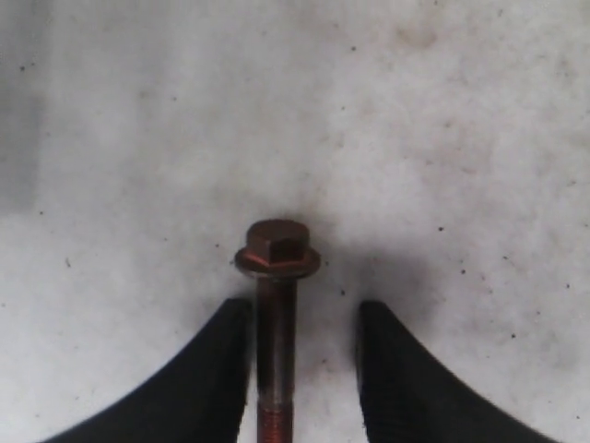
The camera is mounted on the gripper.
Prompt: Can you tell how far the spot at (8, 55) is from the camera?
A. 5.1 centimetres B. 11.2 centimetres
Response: B

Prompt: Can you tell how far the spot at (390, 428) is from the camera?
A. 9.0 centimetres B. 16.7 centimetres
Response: A

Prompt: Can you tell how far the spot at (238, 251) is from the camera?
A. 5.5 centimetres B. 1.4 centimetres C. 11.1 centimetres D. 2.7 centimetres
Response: C

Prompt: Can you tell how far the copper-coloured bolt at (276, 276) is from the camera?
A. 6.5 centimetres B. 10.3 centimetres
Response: B

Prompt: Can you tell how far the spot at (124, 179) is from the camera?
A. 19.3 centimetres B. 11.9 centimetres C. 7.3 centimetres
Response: B

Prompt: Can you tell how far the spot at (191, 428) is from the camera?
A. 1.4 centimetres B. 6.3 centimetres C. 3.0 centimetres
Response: B

